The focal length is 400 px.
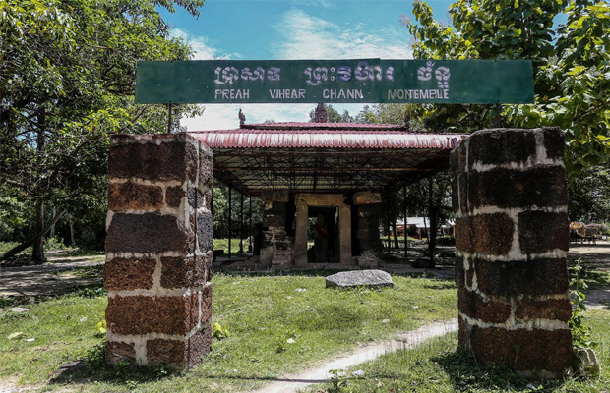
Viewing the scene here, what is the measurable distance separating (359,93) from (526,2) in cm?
733

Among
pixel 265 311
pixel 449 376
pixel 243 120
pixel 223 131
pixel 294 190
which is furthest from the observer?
pixel 294 190

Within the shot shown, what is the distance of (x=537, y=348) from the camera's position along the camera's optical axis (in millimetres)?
3400

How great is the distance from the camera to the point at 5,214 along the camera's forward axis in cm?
1994

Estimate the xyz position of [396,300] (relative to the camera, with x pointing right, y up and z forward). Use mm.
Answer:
(1681, -1897, 7309)

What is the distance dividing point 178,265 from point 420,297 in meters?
5.35

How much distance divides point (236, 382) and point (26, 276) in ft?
40.2

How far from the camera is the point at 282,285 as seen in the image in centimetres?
877

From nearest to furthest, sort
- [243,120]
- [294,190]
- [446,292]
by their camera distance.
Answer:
[446,292]
[243,120]
[294,190]

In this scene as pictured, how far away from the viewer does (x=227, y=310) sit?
249 inches

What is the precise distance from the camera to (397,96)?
441cm

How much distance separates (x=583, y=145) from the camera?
264 inches

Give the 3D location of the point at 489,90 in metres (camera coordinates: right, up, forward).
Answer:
(2.00, 1.15, 4.34)

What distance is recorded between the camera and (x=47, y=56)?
8.38 m

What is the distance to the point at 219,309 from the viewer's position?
6.39 metres

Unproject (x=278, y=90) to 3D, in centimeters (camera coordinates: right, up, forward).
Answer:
(-29, 116, 439)

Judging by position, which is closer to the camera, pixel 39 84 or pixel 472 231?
pixel 472 231

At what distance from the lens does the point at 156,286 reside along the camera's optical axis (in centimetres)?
372

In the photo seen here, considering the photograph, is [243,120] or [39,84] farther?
[243,120]

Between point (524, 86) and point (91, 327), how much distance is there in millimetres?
6392

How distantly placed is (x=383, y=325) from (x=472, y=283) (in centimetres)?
233

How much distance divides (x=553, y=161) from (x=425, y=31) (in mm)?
8549

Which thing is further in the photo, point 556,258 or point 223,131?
point 223,131
